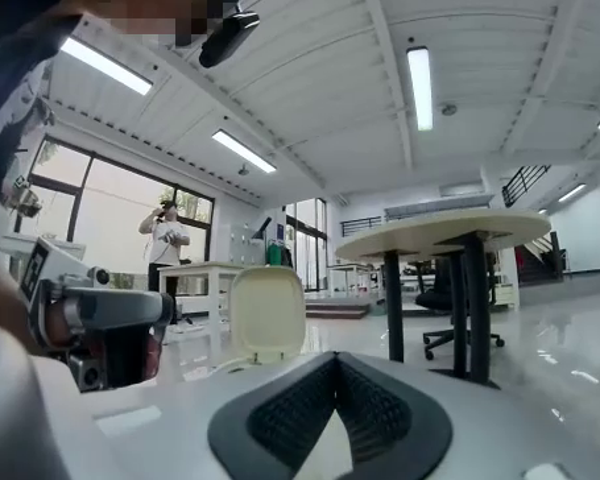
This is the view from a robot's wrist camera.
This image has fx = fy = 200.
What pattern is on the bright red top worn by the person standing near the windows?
The person's top is not red; it is white or light-coloured.
Where along the depth axis is the surface at [350, 154], counting from the camera? Reply in plain English.
The distance from the camera to the surface at [350, 154] is 3.47 metres.
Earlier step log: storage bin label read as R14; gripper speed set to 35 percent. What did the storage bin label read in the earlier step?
The storage bin label read R14.
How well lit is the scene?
Brightly lit
The surface at [235, 172] — depth? Reply in plain English.
The estimated depth of the surface at [235, 172] from the camera is 4.18 metres.
For this image, determine the depth of the surface at [226, 329]. Reply in plain English.
The camera sees the surface at [226, 329] at a depth of 2.57 metres.
closer one? the round table at [445, 240] / the surface at [174, 261]
Reply in plain English.
Between the round table at [445, 240] and the surface at [174, 261], the one more in the foreground is the round table at [445, 240].
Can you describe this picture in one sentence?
A wide-angle view of a bright indoor workspace shows dark gripper jaws in front, a round table with dark legs, an upright cream lid-like object, and a person standing near large windows.
